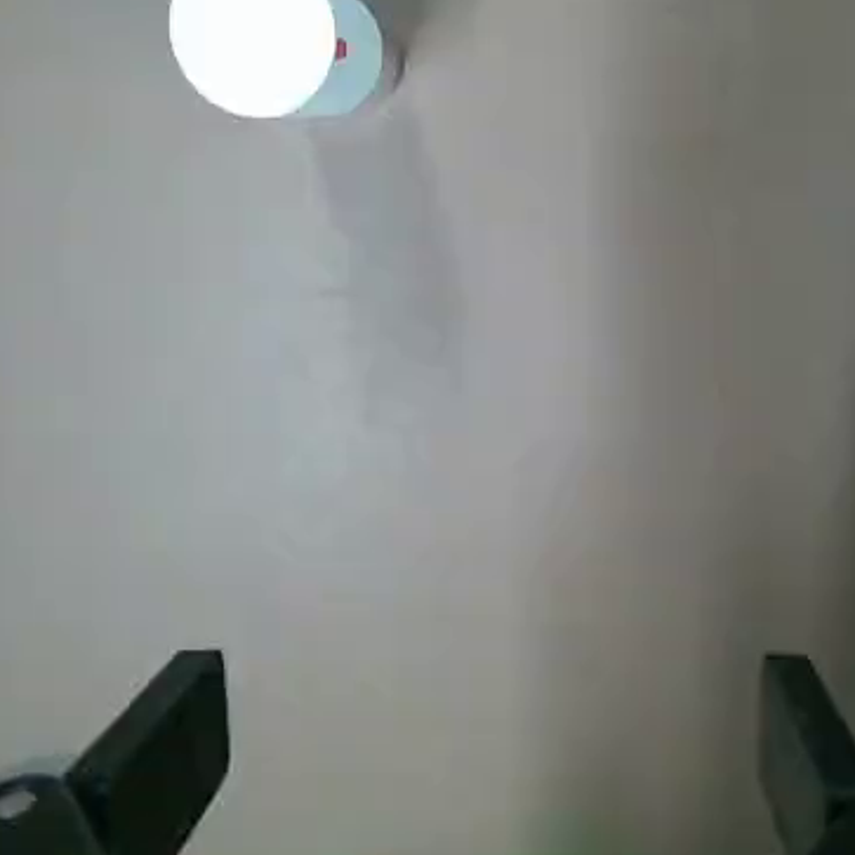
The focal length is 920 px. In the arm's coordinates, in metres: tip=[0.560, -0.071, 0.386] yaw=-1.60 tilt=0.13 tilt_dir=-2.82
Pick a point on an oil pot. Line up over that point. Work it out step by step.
Oil pot: at (269, 27)
Where the gripper would land: (515, 295)
Offset right in the image ≈ -0.083 m
Offset up in the image ≈ 0.128 m
Image right, in the arm's axes = (cos(yaw), sin(yaw)) = (cos(-1.60), sin(-1.60)) = (-0.029, -1.000)
Image up, in the arm's axes = (-sin(yaw), cos(yaw)) = (1.000, -0.029)
Move = offset right × image right + offset up × image up = -0.083 × (-0.029, -1.000) + 0.128 × (1.000, -0.029) = (0.130, 0.079) m
New position = tip + move = (0.560, -0.071) + (0.130, 0.079) = (0.690, 0.008) m
Distance to move = √(0.130² + 0.079²) = 0.152 m
Lined up already (within 0.02 m)? 0.152 ≥ 0.02, so no
